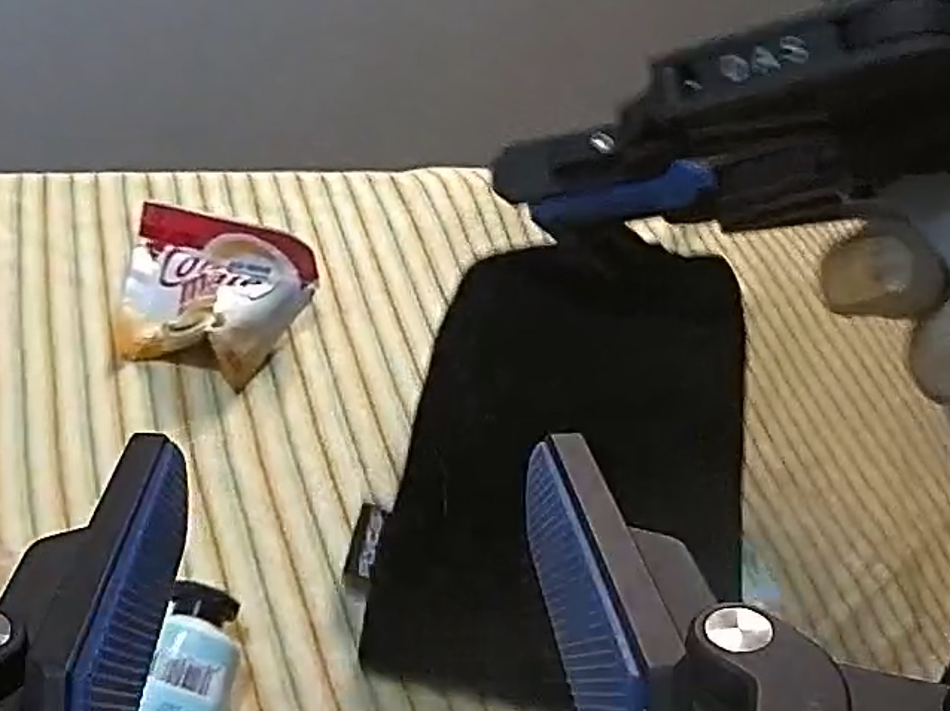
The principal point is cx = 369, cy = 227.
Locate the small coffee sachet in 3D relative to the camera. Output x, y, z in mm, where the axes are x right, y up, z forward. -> (-41, -22, 264)
